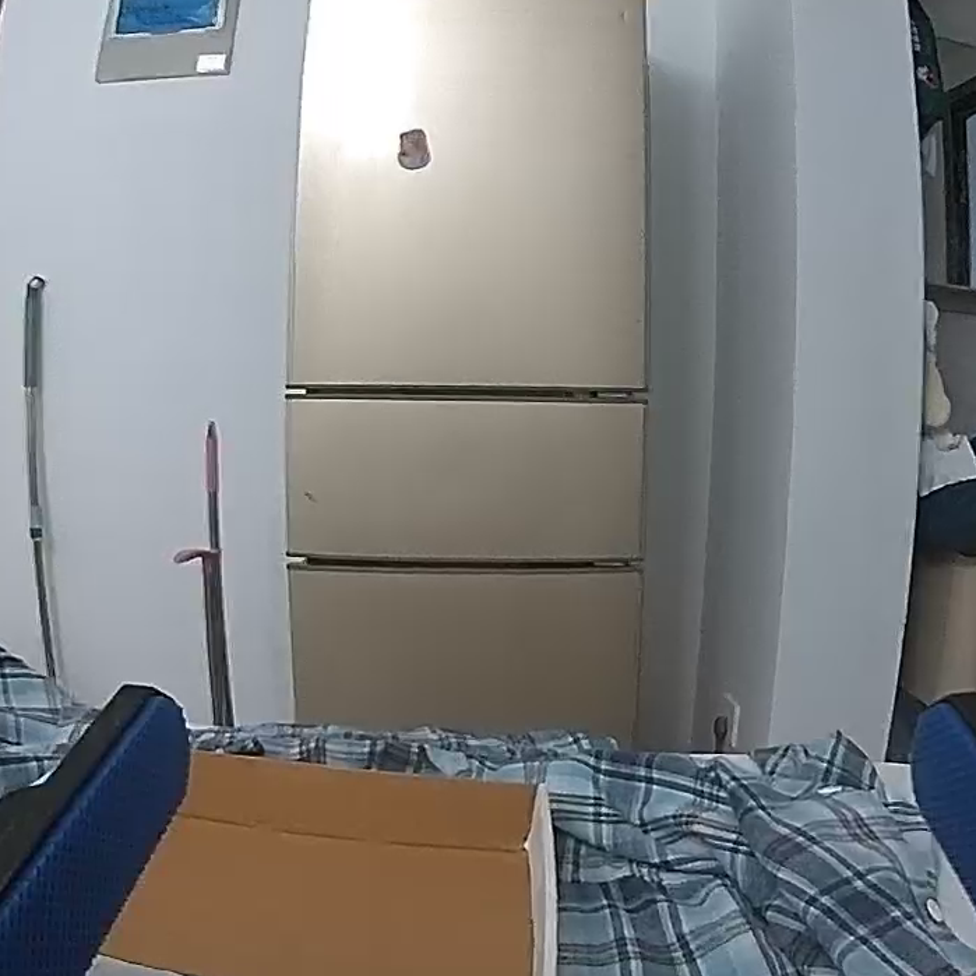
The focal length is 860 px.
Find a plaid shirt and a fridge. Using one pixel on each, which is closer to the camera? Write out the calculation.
Plaid shirt: at (753, 929), depth ~ 30.9 cm
Fridge: at (465, 405), depth ~ 121.7 cm
Depths: 30.9 < 121.7
Closer: plaid shirt
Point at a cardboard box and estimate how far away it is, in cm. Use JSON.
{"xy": [373, 922], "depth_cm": 32.9}
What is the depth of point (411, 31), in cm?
117.4
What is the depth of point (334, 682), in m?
1.23
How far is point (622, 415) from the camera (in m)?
1.24
